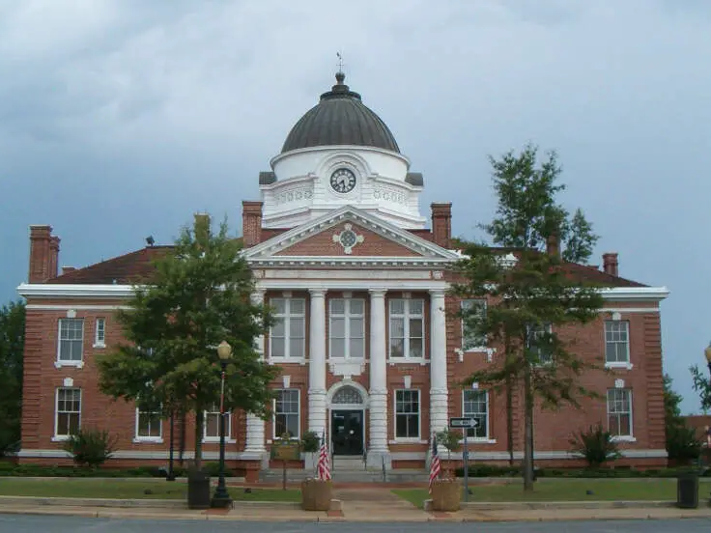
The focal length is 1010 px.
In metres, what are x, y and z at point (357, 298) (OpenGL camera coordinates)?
(0.12, -1.60, -49.85)

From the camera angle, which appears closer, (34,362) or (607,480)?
(607,480)

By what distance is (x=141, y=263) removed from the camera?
53061mm

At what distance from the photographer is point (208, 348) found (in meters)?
34.3

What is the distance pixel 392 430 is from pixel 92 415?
48.4 ft

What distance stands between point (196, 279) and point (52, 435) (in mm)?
18907

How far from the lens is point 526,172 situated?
115 ft

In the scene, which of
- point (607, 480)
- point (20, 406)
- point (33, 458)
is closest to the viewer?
point (607, 480)

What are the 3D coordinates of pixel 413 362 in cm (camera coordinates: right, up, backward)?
(287, -472, -4957)

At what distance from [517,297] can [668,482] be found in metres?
10.5

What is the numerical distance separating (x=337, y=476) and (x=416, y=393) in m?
7.09

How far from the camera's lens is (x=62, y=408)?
1953 inches

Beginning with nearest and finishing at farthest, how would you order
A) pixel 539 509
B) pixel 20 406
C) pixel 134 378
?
pixel 539 509, pixel 134 378, pixel 20 406

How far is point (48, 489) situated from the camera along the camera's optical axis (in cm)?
3370

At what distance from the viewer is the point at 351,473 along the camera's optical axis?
45.3 metres

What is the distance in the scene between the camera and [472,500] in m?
30.2

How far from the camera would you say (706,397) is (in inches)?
2068

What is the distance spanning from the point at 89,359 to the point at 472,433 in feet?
63.0

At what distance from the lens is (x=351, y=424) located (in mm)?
49501

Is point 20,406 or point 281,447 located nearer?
point 281,447

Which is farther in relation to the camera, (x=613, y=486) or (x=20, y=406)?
(x=20, y=406)

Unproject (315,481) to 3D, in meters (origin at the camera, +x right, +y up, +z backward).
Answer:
(-1.12, -6.02, -28.24)

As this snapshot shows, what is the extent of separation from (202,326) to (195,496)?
25.8 ft
